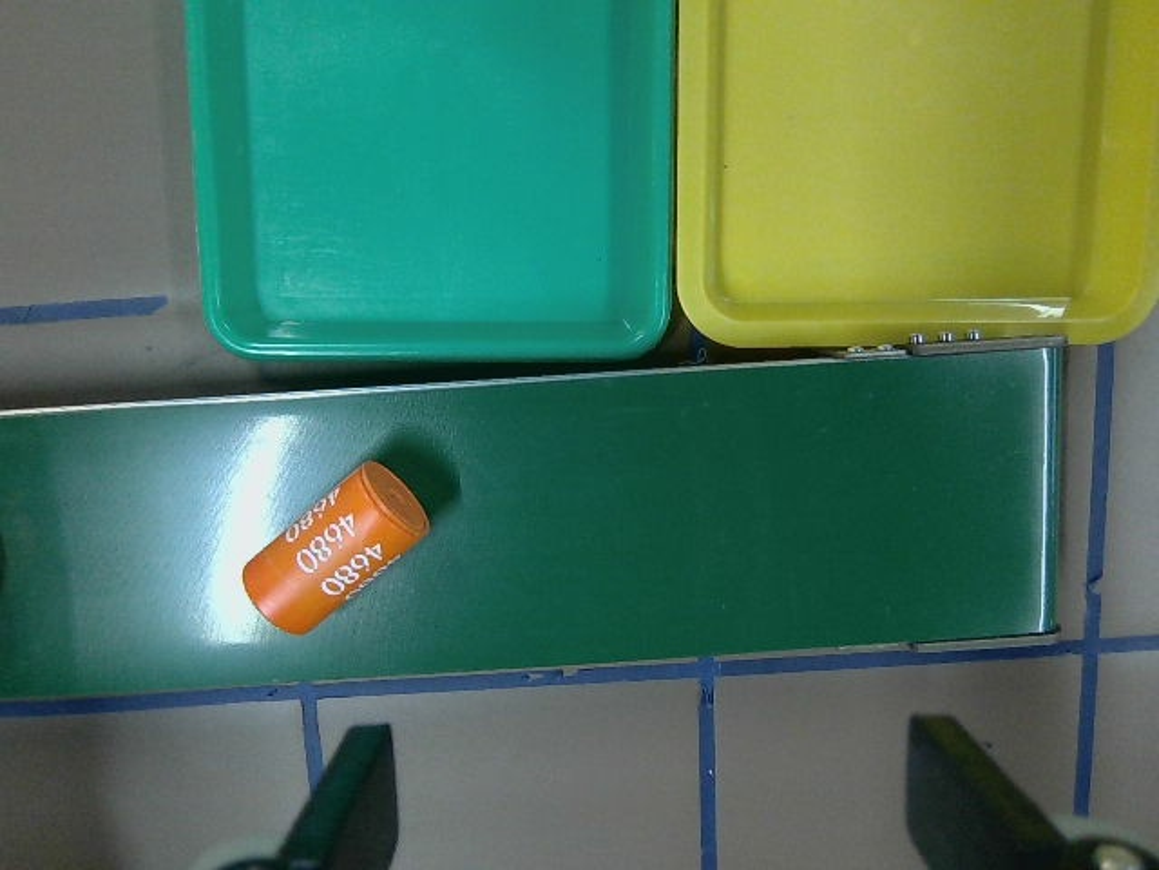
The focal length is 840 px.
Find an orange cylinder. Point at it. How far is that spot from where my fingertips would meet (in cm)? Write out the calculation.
Where the fingertips would meet: pixel (645, 738), depth ≈ 16.0 cm
Orange cylinder: pixel (368, 521), depth ≈ 39.8 cm
Forward = object depth - fingertip depth = 39.8 - 16.0 = 23.8 cm
Right of the fingertips ≈ -11.3 cm
Down from the fingertips ≈ -1.7 cm
Distance = √(forward² + right² + down²) = √(23.8² + (-11.3)² + (-1.7)²) = 26.4 cm
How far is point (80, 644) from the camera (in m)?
0.435
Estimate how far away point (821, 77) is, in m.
0.458
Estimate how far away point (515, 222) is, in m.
0.468
